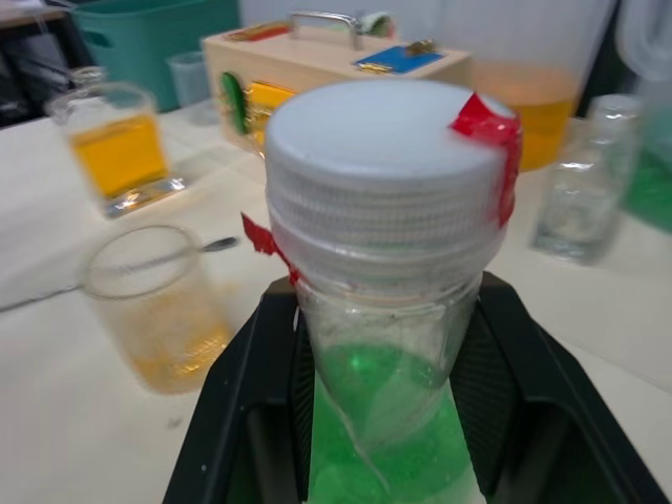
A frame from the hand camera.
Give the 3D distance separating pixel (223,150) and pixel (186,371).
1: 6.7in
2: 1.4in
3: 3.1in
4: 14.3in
4
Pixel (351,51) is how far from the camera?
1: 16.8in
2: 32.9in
1
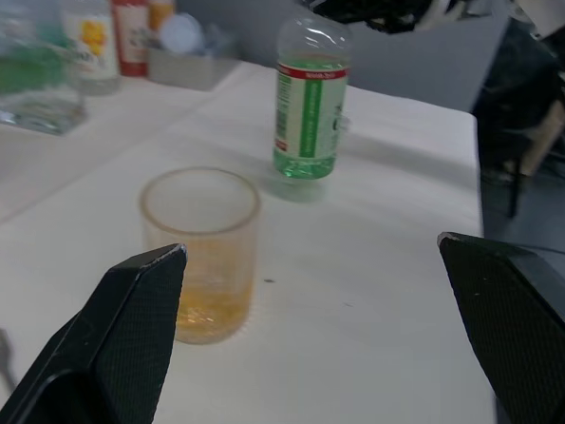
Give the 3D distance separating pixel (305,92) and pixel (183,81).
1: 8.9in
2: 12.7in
2
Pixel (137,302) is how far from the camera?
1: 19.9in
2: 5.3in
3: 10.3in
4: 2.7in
4
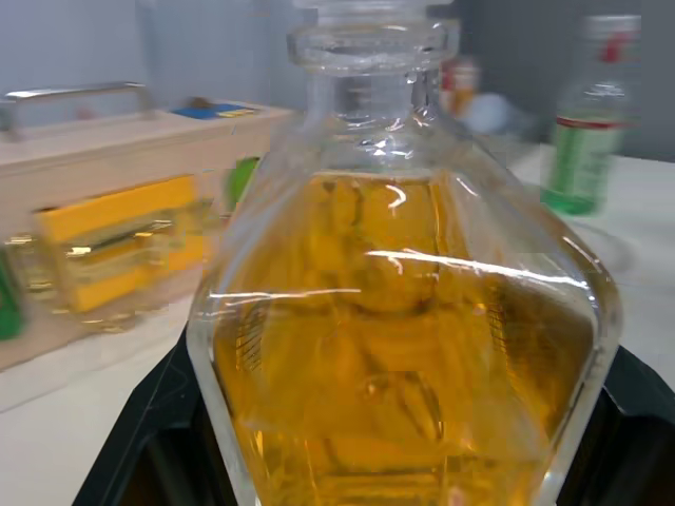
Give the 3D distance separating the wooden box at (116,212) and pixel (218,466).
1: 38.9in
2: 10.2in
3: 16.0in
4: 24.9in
2
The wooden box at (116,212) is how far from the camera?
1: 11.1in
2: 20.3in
1
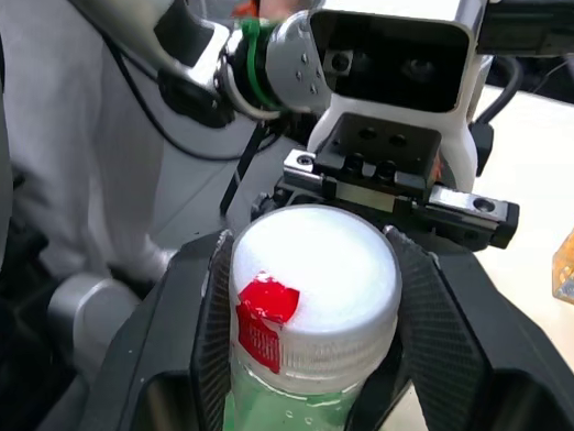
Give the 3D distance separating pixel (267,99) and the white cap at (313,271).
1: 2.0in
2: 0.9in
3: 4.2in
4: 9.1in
4
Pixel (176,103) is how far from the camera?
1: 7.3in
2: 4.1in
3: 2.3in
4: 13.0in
4
